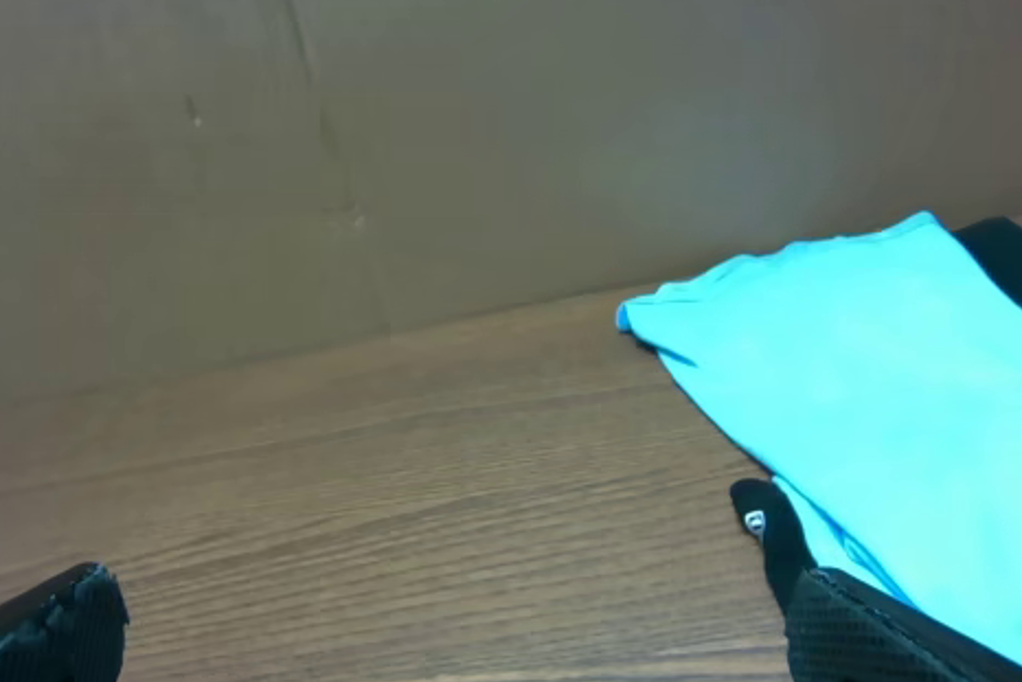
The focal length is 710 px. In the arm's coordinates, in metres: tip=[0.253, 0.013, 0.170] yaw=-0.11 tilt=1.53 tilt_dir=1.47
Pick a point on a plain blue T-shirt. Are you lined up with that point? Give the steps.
Plain blue T-shirt: at (878, 391)
Spot straight below the gripper: below the picture
Error right in the picture ≈ 0.196 m
Error up in the picture ≈ 0.265 m
Picture right, in the arm's axes = (cos(yaw), sin(yaw)) = (cos(-0.11), sin(-0.11)) = (0.994, -0.110)
Picture up, in the arm's axes = (-sin(yaw), cos(yaw)) = (0.110, 0.994)
Move = error right × picture right + error up × picture up = 0.196 × (0.994, -0.110) + 0.265 × (0.110, 0.994) = (0.224, 0.242) m
Target = tip + move = (0.253, 0.013) + (0.224, 0.242) = (0.477, 0.255) m
Distance to move = √(0.224² + 0.242²) = 0.330 m
Lined up (within 0.02 m)? 0.330 ≥ 0.02, so no
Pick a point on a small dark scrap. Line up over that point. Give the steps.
Small dark scrap: at (757, 516)
Spot straight below the gripper: below the picture
Error right in the picture ≈ 0.103 m
Error up in the picture ≈ 0.188 m
Picture right, in the arm's axes = (cos(yaw), sin(yaw)) = (cos(-0.11), sin(-0.11)) = (0.994, -0.110)
Picture up, in the arm's axes = (-sin(yaw), cos(yaw)) = (0.110, 0.994)
Move = error right × picture right + error up × picture up = 0.103 × (0.994, -0.110) + 0.188 × (0.110, 0.994) = (0.123, 0.176) m
Target = tip + move = (0.253, 0.013) + (0.123, 0.176) = (0.376, 0.189) m
Distance to move = √(0.123² + 0.176²) = 0.215 m
Lined up before moving (within 0.02 m)? 0.215 ≥ 0.02, so no
